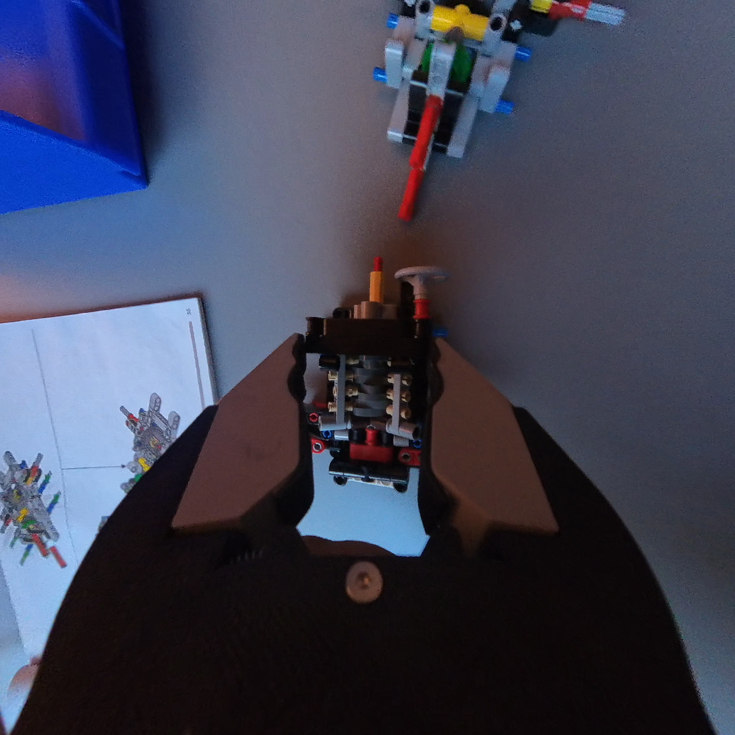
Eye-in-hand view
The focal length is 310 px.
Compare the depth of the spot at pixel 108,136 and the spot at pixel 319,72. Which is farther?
the spot at pixel 319,72

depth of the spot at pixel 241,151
17.9 cm

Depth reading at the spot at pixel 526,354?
17.0 cm

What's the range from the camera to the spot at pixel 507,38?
14.1 cm

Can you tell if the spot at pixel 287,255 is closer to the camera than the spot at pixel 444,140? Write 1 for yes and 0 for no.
0

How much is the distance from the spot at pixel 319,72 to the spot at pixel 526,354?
19.1 cm

